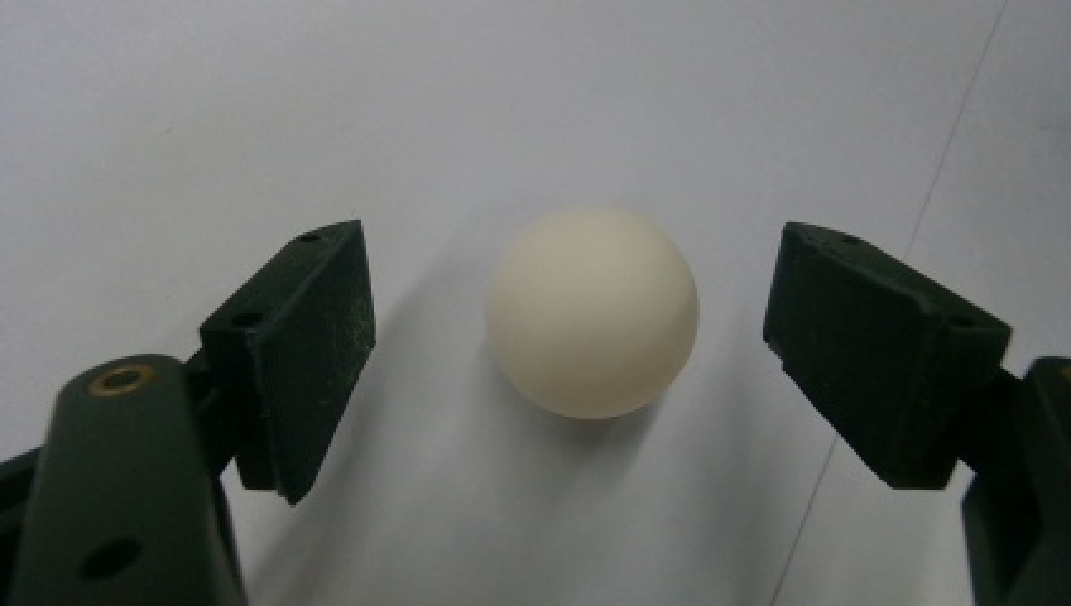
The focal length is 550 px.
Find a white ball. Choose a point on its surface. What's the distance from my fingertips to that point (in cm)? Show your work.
Where the fingertips would meet: at (558, 279), depth ~ 10.8 cm
White ball: at (592, 304), depth ~ 8.7 cm
Forward = object depth - fingertip depth = 8.7 - 10.8 = -2.1 cm
Right of the fingertips ~ 0.4 cm
Down from the fingertips ~ 0.5 cm
Distance = sqrt(forward**2 + right**2 + down**2) = sqrt((-2.1)**2 + 0.4**2 + 0.5**2) = 2.2 cm
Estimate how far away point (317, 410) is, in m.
0.083
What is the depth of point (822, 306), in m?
0.092
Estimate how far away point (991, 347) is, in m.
0.069
